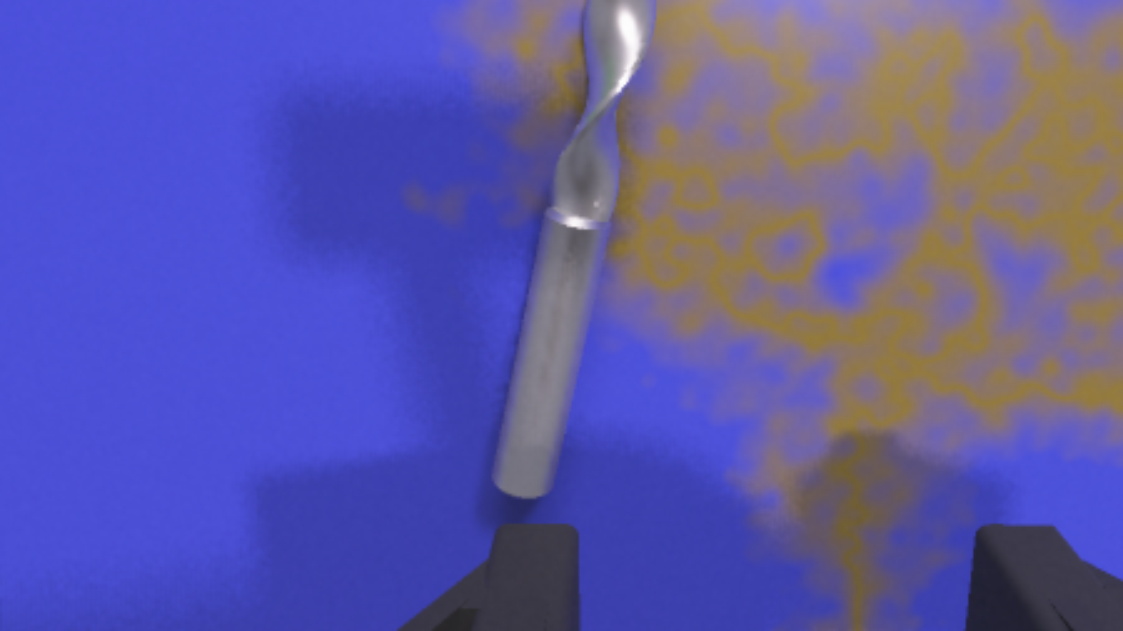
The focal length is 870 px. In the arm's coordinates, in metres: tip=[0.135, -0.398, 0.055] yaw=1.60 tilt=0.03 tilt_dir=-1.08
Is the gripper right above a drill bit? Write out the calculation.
Drill bit: at (590, 158)
Where the gripper would land: (740, 425)
Offset right in the image ≈ -0.024 m
Offset up in the image ≈ 0.045 m
Image right, in the arm's axes = (cos(yaw), sin(yaw)) = (cos(1.60), sin(1.60)) = (-0.029, 1.000)
Image up, in the arm's axes = (-sin(yaw), cos(yaw)) = (-1.000, -0.029)
Move = offset right × image right + offset up × image up = -0.024 × (-0.029, 1.000) + 0.045 × (-1.000, -0.029) = (-0.044, -0.025) m
Goal = tip + move = (0.135, -0.398) + (-0.044, -0.025) = (0.091, -0.423) m
Length of the move = √((-0.044)² + (-0.025)²) = 0.051 m
Lined up (within 0.02 m)? 0.051 ≥ 0.02, so no
